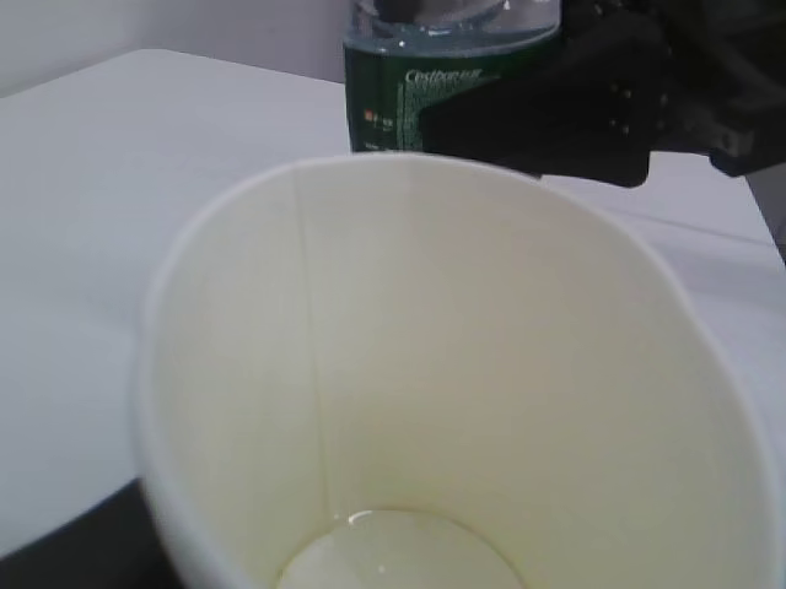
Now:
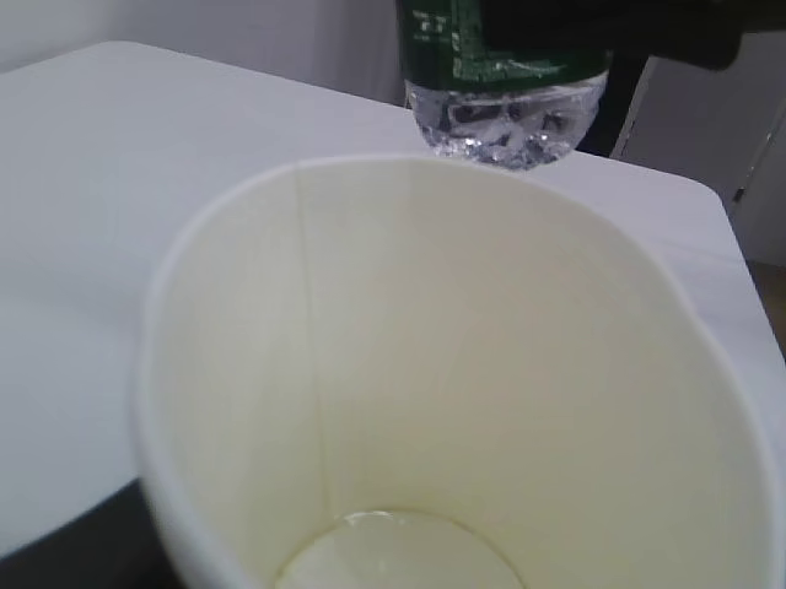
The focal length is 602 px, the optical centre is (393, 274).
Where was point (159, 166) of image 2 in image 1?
[197, 162]
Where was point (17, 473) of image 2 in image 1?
[94, 437]
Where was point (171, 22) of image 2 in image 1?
[196, 28]
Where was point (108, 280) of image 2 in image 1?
[160, 266]
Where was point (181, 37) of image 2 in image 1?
[206, 42]
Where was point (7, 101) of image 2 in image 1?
[50, 106]
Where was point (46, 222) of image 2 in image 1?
[97, 216]
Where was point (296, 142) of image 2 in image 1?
[324, 136]
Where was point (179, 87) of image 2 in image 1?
[210, 88]
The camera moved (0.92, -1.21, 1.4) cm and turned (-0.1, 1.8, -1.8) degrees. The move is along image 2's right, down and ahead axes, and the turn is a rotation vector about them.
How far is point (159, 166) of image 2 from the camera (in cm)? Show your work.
Match in image 1: (197, 162)
Lens distortion: small
With the camera's turn undone = (197, 162) rotated by (0.1, -1.8, 1.8) degrees = (179, 153)
Disparity in x = 179 - 159 = 20 px
Pixels from centre = 179 - 393 = -214 px
Depth = (focal length * move right - pixels from centre * move ahead) / disparity = (602 * 0.92 - (-214) * 1.4) / 20 = (553.84 - (-299.6)) / 20 = 853.44 / 20 = 42.7 cm
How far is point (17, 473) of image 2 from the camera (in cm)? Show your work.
Match in image 1: (94, 437)
Lens distortion: small
With the camera's turn undone = (94, 437) rotated by (0.1, -1.8, 1.8) degrees = (65, 429)
Disparity in x = 65 - 17 = 48 px
Pixels from centre = 65 - 393 = -328 px
Depth = (focal length * move right - pixels from centre * move ahead) / disparity = (602 * 0.92 - (-328) * 1.4) / 48 = (553.84 - (-459.2)) / 48 = 1013.04 / 48 = 21.1 cm
